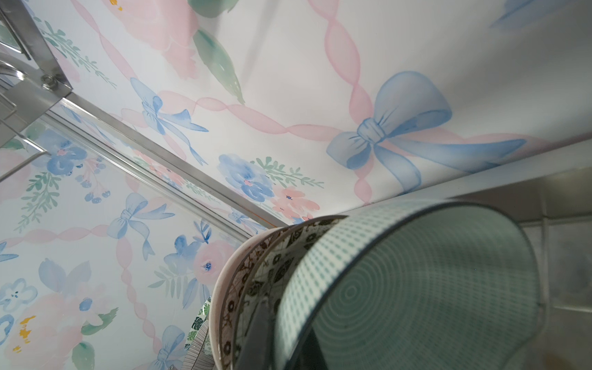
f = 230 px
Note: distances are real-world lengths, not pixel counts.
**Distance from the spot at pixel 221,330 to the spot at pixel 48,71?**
249 mm

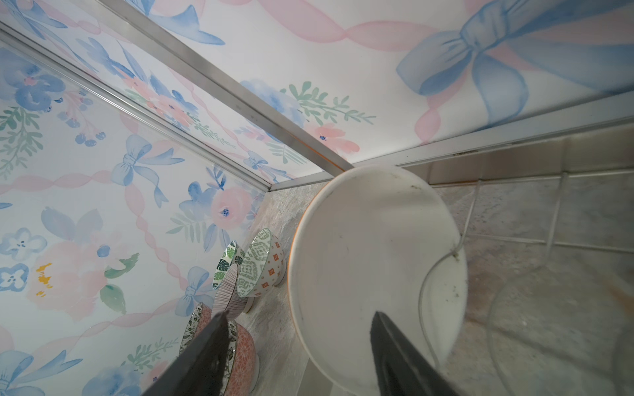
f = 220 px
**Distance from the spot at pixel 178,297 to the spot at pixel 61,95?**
603 mm

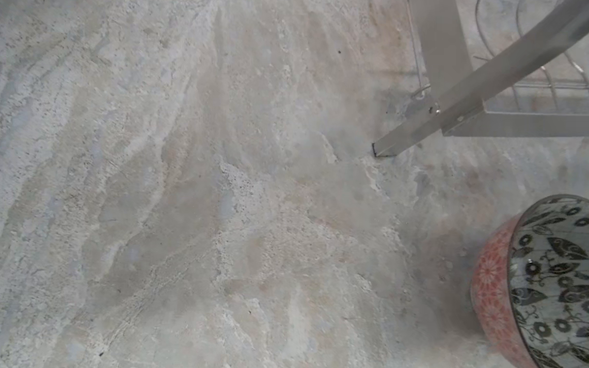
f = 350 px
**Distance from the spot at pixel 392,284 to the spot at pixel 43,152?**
247 mm

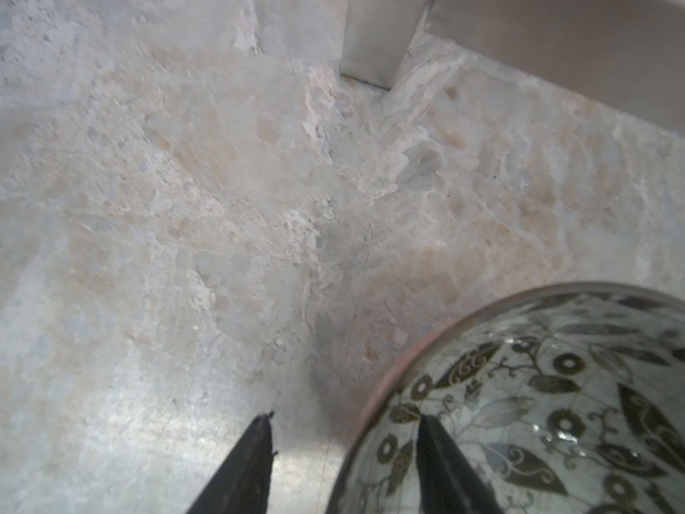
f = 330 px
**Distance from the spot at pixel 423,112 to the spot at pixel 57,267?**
141 mm

